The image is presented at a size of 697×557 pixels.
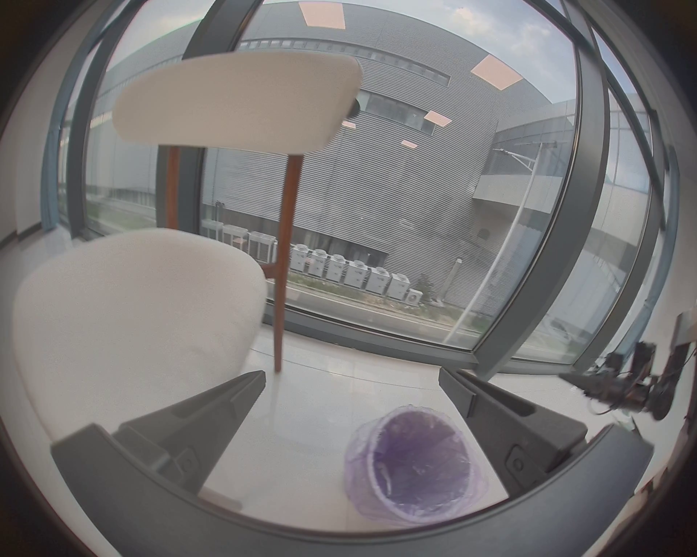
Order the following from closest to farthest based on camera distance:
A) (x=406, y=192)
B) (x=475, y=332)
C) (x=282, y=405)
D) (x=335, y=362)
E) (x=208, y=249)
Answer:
(x=208, y=249) → (x=282, y=405) → (x=406, y=192) → (x=335, y=362) → (x=475, y=332)

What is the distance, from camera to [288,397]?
48.1 centimetres

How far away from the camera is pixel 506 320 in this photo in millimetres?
684

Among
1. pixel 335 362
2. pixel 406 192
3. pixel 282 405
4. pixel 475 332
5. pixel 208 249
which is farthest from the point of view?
pixel 475 332

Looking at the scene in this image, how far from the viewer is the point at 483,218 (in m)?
0.567

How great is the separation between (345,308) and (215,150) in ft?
2.583

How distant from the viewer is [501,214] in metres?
0.550

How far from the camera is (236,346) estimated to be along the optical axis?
15.1cm

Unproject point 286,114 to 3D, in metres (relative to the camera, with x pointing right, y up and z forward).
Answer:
(-0.072, 0.188, 0.166)

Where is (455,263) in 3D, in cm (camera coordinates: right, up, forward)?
(40.1, 5.7, 65.2)

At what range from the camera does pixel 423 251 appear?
2.109 ft

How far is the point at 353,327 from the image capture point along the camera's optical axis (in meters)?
0.770

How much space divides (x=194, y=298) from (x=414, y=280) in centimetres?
67.2

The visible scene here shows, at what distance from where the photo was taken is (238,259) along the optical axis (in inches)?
10.25

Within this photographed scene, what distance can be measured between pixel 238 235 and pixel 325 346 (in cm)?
54.1

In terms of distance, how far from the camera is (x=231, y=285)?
8.08 inches

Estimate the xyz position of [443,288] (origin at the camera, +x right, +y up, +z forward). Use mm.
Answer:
(375, -37, 699)

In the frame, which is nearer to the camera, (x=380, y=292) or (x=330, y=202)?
(x=330, y=202)

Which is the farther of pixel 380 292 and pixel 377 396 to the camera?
pixel 380 292

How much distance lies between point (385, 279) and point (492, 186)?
517 mm

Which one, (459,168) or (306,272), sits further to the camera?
(306,272)

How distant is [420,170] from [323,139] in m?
0.462

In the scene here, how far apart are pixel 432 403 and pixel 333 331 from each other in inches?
18.54
